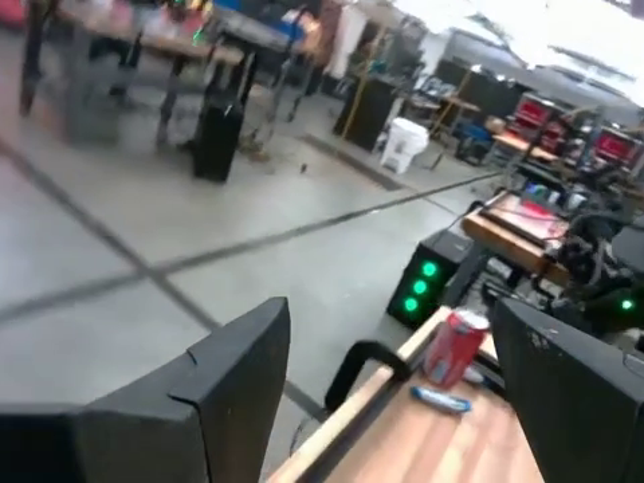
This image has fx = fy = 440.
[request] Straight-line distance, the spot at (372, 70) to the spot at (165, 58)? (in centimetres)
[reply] Close to 267.8 centimetres.
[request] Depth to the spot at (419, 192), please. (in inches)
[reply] It's roughly 200.6 inches from the lens.
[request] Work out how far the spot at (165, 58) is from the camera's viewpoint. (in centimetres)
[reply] Looks like 354.1 centimetres.
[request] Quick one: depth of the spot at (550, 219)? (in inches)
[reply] Roughly 74.9 inches from the viewpoint.
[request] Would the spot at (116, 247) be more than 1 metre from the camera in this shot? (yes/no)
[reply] Yes
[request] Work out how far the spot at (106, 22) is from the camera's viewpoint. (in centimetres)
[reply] It's roughly 280.2 centimetres from the lens.
